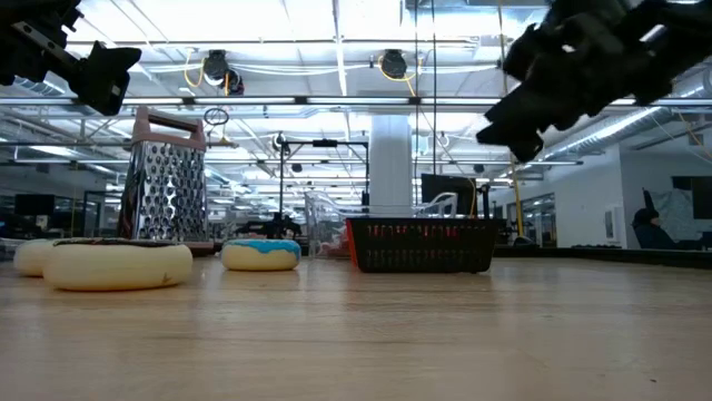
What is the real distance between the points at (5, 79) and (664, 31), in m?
0.666
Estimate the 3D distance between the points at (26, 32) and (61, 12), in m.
0.061
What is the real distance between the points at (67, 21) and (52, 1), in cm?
12.9
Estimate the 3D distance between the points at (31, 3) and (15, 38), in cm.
7.1
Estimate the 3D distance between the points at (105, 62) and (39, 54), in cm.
5.3
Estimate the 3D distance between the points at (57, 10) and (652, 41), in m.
0.623
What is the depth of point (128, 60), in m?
0.337
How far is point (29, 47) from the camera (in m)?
0.325
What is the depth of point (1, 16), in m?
0.272
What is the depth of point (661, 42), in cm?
38.7
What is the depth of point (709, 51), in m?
0.367
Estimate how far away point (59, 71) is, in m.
0.350
